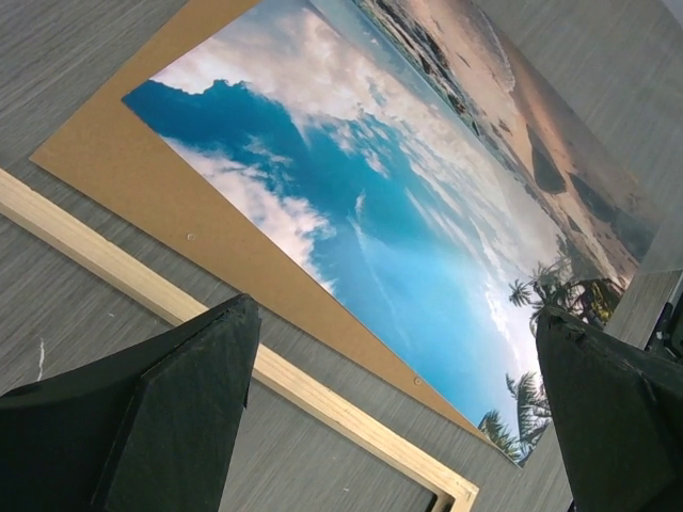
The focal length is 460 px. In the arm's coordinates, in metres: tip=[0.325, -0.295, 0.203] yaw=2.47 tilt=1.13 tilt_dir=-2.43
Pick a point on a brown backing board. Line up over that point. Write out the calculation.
Brown backing board: pixel (170, 203)
Going straight down, the gripper lands at: (301, 339)
Gap right in the picture ≈ -0.091 m
Gap up in the picture ≈ 0.085 m
Picture right, in the arm's axes = (cos(yaw), sin(yaw)) = (cos(2.47), sin(2.47)) = (-0.783, 0.622)
Picture up, in the arm's axes = (-sin(yaw), cos(yaw)) = (-0.622, -0.783)
Move = gap right × picture right + gap up × picture up = -0.091 × (-0.783, 0.622) + 0.085 × (-0.622, -0.783) = (0.018, -0.123) m
Goal = tip + move = (0.325, -0.295) + (0.018, -0.123) = (0.343, -0.418) m
Length of the move = √(0.018² + (-0.123)²) = 0.124 m
Lined up before the move (within 0.02 m)? 0.124 ≥ 0.02, so no
